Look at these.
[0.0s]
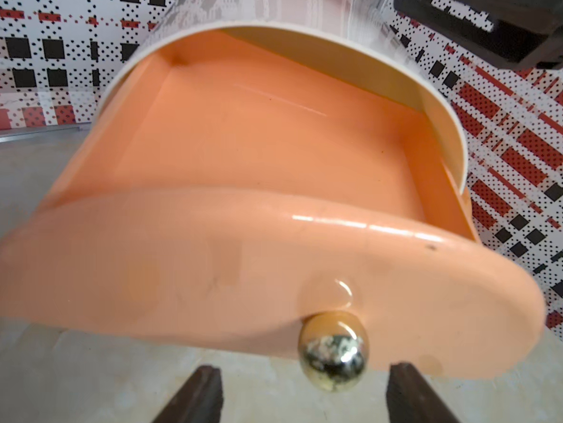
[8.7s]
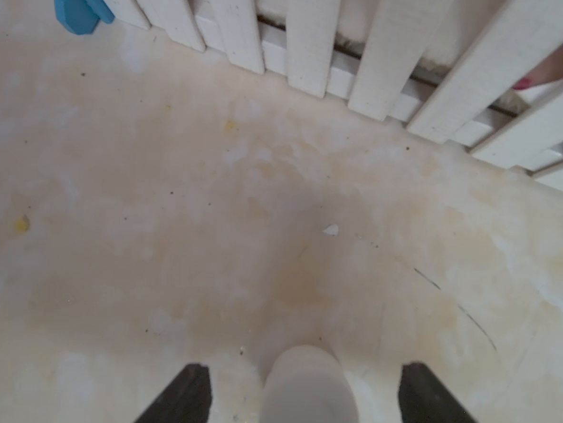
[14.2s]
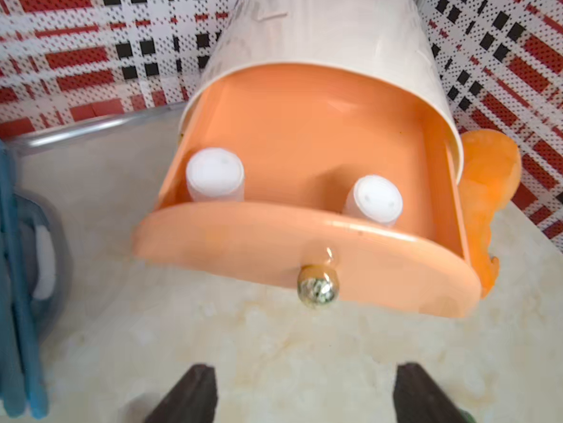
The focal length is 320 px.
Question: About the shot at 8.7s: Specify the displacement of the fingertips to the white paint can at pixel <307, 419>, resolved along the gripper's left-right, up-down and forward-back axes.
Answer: 2 mm right, 20 mm down, 2 mm forward

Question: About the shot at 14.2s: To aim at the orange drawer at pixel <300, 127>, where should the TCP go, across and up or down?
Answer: 0 mm left, 21 mm up

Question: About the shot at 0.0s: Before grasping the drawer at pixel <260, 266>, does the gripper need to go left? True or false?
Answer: True

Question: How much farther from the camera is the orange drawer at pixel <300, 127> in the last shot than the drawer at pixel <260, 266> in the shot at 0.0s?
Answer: 179 mm

